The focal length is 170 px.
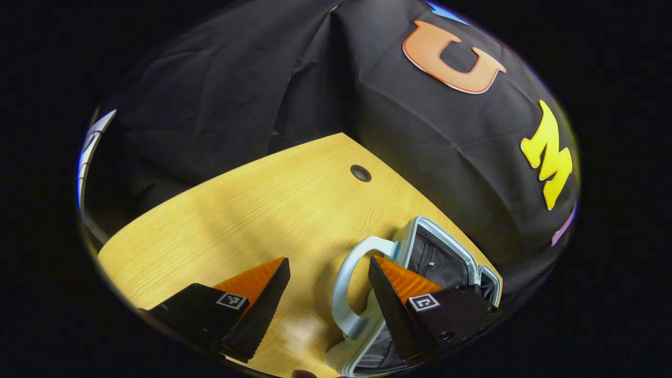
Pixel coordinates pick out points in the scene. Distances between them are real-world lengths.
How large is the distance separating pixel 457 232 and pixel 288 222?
471mm

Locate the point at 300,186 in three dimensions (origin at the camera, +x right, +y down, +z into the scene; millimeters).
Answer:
(-53, -7, 245)

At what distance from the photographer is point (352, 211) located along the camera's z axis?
260mm

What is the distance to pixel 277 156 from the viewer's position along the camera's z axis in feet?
0.889

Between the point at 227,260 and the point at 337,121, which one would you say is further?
the point at 337,121

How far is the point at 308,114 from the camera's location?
47.3cm

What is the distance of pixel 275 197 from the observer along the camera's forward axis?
211 millimetres

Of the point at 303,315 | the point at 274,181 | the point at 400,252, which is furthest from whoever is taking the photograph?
the point at 274,181

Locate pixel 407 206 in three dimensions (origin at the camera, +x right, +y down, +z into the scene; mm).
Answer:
(162, 40, 346)

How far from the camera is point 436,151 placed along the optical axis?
0.367 m

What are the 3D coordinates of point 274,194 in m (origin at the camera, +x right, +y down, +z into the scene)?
(-0.082, 0.006, 0.213)

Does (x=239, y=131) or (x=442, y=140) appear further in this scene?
(x=239, y=131)

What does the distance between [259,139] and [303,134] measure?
15.7 cm

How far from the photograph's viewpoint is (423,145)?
377 millimetres

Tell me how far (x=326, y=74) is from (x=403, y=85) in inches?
8.91

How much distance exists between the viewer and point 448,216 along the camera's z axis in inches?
17.02

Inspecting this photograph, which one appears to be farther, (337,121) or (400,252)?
(337,121)

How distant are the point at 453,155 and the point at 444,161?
0.034 meters

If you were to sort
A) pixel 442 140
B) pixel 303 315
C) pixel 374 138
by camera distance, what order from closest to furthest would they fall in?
pixel 303 315
pixel 442 140
pixel 374 138

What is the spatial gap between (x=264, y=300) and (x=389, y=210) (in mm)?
277

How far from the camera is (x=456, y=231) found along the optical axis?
0.384 meters

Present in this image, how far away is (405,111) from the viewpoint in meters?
0.355

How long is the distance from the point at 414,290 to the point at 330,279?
11.2 centimetres
